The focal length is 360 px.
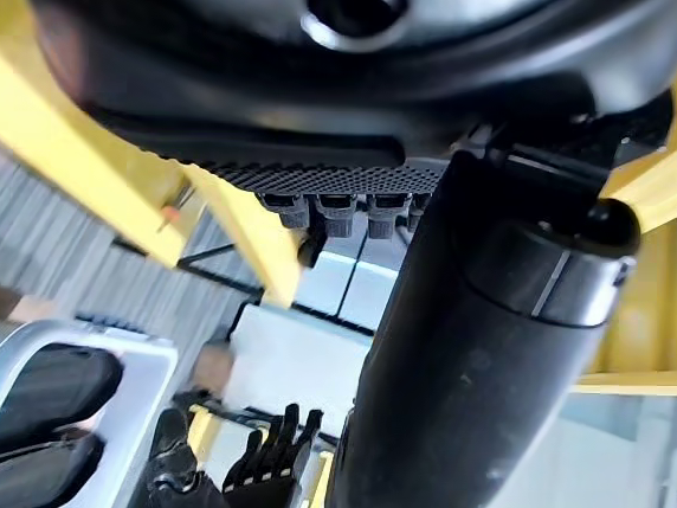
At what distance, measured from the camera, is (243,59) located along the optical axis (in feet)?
0.163

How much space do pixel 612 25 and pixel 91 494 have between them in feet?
3.121

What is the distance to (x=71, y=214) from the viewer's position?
99.7 cm

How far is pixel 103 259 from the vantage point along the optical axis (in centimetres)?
116.1

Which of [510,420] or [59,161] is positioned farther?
[59,161]

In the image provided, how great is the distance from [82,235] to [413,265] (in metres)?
1.216

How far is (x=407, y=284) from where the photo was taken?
7.1cm

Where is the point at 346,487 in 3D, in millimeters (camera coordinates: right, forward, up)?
(2, 96, -63)

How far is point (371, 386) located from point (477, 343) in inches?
1.19

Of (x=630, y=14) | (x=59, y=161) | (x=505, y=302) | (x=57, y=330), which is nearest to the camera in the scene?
(x=630, y=14)

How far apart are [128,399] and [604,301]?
0.869 metres

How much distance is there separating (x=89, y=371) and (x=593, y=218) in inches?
29.29

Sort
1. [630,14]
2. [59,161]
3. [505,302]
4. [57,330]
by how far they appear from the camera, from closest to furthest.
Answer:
[630,14] → [505,302] → [57,330] → [59,161]

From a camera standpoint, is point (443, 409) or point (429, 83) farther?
point (443, 409)

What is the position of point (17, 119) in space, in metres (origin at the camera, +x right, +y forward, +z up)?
(-0.497, 0.600, 0.209)

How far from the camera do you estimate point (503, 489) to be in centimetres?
7.5

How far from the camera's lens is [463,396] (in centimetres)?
6.7

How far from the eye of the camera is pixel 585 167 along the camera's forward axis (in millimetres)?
50

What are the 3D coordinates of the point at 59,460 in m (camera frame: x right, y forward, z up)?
(-0.443, 0.604, -0.329)

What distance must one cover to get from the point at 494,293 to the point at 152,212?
1074mm

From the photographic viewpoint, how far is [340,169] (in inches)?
2.88

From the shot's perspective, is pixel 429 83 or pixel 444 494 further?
pixel 444 494

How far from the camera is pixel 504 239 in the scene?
0.177ft
